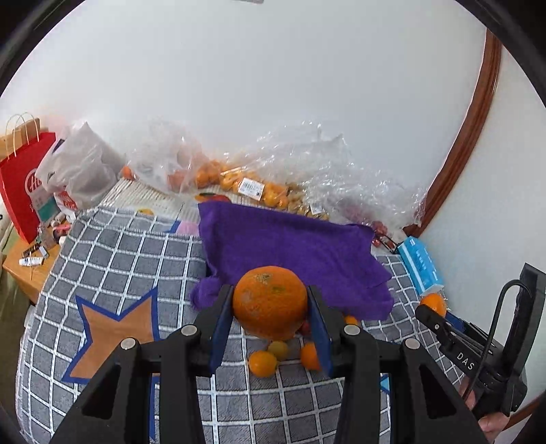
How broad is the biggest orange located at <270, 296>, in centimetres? ~3.8 cm.
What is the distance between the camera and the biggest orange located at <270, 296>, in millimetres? ~96 mm.
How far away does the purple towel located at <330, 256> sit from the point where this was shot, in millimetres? ~414 mm.
